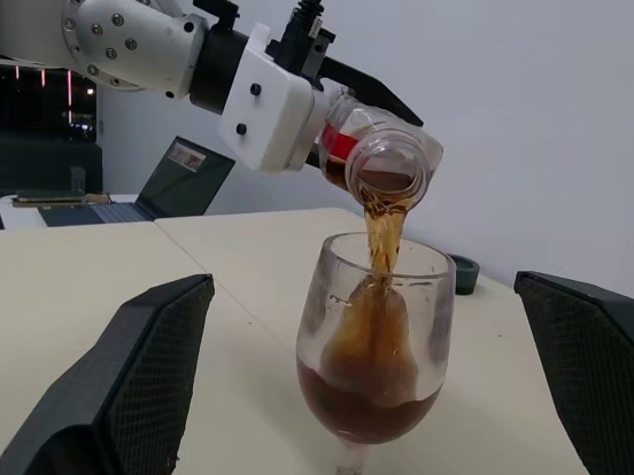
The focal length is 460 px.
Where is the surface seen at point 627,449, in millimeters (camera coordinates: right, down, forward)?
(46, 31, 65)

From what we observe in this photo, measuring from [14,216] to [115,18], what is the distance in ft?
2.743

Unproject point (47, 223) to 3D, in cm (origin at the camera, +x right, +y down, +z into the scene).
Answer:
(-53.8, -2.8, 90.2)

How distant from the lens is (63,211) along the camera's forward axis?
0.965 metres

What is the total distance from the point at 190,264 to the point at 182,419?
0.545 metres

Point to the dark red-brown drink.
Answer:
(383,228)

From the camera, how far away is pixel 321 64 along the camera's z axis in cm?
22.4

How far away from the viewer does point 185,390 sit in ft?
0.272

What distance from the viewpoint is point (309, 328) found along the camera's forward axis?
0.212 metres

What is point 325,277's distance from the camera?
20.0 cm

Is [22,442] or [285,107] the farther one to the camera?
[285,107]

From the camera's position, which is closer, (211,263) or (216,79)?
(216,79)

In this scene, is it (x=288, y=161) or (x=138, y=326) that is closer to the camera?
(x=138, y=326)

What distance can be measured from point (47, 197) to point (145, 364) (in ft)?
3.516

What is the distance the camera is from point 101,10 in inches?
9.16

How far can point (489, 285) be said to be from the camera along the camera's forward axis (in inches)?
27.64

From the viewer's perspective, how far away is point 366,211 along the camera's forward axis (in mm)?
210
